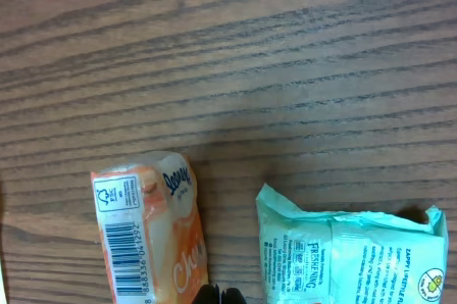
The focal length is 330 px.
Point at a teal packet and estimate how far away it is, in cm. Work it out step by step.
Pixel: (354, 264)
Endpoints: (262, 275), (444, 275)
Apparent size = 444 - 262 = 182 px
Actual size ≈ 6.9 cm
Depth = focal length × actual size / apparent size = 330 × 6.9 / 182 = 12.5 cm
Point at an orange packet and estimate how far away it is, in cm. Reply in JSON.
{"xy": [146, 189], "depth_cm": 10.8}
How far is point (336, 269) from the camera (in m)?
0.13
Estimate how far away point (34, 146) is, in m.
0.17
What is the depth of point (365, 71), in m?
0.15
